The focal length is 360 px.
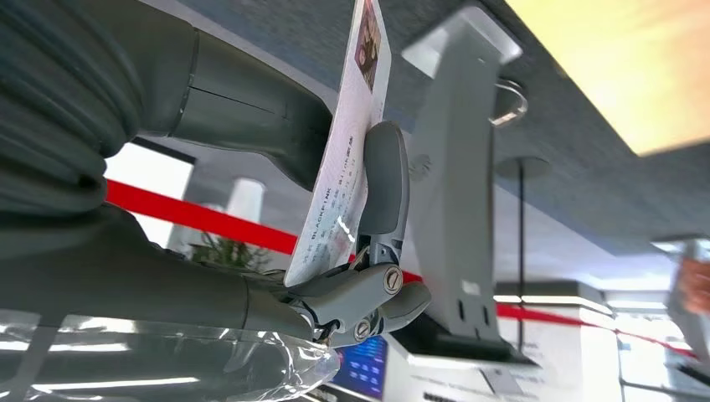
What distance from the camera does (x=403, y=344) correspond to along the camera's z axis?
30.18 inches

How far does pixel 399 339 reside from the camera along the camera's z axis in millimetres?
784

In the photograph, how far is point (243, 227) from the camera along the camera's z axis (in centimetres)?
81.2
